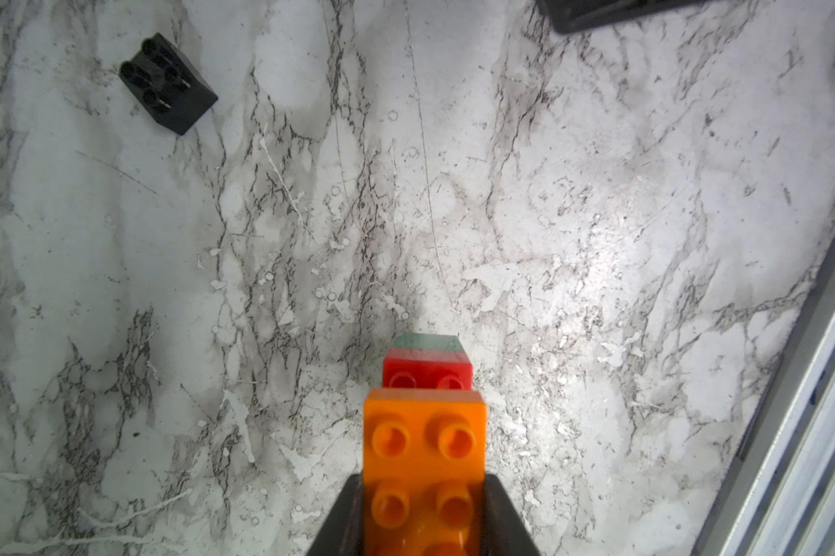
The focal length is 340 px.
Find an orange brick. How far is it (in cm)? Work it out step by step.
Position in the image: (424, 451)
Edge pixels: (365, 491), (482, 494)
Apparent size = √((482 − 365)² + (494 − 491)²) = 117 px
True size ≈ 2.8 cm
Depth = focal length × true size / apparent size = 340 × 2.8 / 117 = 8.1 cm
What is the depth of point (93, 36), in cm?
18.3
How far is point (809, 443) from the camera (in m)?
0.214
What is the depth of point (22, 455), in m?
0.207
